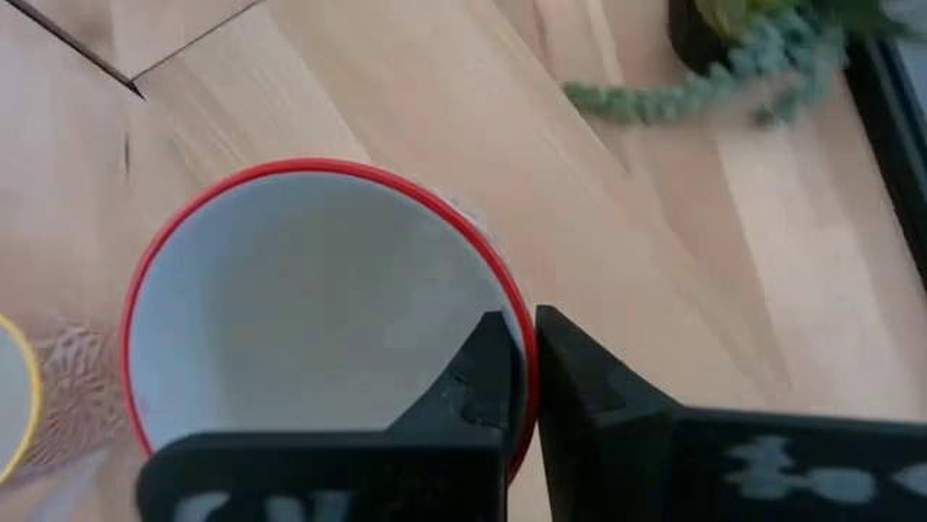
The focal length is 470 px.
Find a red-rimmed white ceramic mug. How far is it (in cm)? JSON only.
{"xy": [320, 280], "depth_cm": 11.1}
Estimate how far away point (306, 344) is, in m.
0.116
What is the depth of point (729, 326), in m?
0.259
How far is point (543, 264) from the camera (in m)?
0.264
